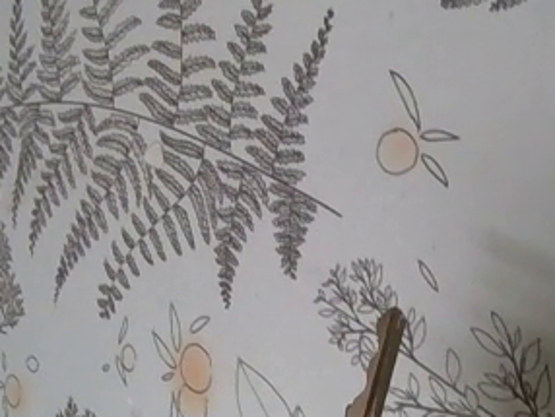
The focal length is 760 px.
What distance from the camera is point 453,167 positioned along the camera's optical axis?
0.12m

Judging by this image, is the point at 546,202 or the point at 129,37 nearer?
the point at 546,202

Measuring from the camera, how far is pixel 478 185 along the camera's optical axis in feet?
0.38

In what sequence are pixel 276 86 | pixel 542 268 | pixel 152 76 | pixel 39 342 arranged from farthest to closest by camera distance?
pixel 39 342
pixel 152 76
pixel 276 86
pixel 542 268

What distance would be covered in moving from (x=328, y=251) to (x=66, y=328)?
0.09m

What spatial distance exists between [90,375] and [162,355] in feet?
0.10

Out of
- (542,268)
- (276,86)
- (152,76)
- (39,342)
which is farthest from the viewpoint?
(39,342)

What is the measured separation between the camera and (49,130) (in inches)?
8.22

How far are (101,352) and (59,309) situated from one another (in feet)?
0.07

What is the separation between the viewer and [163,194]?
172mm

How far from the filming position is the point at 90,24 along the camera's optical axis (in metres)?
0.20

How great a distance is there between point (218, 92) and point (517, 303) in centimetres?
7.9

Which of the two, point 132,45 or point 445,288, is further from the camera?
point 132,45

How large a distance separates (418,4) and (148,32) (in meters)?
0.08

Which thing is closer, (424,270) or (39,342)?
(424,270)

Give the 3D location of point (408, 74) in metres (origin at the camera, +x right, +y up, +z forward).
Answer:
(0.022, 0.022, 0.125)

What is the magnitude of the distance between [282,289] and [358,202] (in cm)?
2.4

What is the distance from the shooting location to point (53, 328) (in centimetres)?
20.4

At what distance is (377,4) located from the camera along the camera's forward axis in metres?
0.13

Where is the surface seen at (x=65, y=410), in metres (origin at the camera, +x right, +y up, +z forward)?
(-0.054, -0.051, 0.198)

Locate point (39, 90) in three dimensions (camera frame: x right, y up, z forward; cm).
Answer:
(-6.5, 3.2, 21.4)

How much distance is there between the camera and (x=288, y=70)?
0.477 feet

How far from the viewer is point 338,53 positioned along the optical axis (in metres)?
0.14
